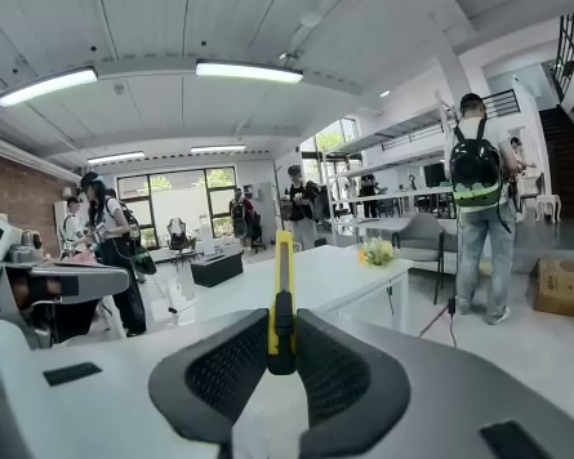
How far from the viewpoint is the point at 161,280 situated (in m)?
3.496

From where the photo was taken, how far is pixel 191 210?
536.6 centimetres

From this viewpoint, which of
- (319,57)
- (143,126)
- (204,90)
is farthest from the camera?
(143,126)

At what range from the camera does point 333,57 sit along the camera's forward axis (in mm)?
1967

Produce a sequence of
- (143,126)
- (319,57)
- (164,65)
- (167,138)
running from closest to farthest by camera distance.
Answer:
(164,65), (319,57), (143,126), (167,138)

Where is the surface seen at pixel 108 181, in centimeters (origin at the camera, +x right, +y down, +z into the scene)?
(-509.5, -132.6, 431.1)

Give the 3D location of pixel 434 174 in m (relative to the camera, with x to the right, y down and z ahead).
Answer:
(3.035, -1.099, 3.372)

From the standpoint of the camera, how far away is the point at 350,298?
0.577 meters

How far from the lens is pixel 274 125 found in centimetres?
402.3

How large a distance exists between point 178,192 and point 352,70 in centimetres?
521.4

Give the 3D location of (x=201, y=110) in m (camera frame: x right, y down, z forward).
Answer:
(-1.452, -2.020, 2.822)

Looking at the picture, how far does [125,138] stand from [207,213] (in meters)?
3.017

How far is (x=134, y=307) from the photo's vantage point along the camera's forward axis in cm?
145.1

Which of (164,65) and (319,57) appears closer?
(164,65)

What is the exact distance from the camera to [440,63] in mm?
1490

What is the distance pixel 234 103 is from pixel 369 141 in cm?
228.5

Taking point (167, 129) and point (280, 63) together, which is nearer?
point (280, 63)

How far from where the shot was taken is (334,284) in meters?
0.664

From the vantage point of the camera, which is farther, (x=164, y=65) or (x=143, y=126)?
(x=143, y=126)

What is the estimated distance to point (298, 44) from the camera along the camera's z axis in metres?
1.703

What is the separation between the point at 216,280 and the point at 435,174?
14.501 ft

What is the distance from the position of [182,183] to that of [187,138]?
2119mm

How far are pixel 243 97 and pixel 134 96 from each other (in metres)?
1.628
